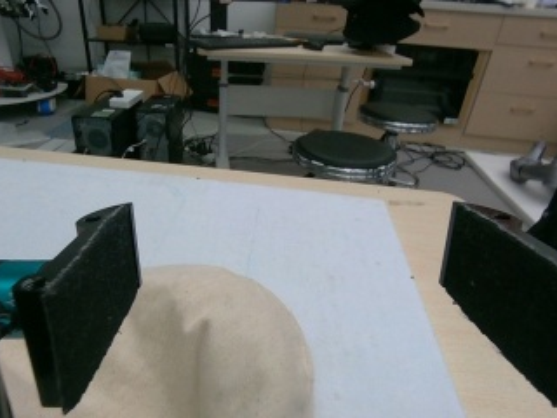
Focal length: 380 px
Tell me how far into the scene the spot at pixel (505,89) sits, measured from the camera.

2.53 m

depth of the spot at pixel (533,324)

0.08 m

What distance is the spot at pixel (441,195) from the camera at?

0.48 m

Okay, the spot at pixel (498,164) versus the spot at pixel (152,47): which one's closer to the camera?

the spot at pixel (498,164)

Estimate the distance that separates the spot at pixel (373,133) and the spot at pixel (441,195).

2.19 m

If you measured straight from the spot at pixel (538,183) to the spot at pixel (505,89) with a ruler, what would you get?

0.69 m

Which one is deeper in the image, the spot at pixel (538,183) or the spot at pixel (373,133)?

the spot at pixel (373,133)

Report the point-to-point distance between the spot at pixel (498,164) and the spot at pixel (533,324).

2.75 m

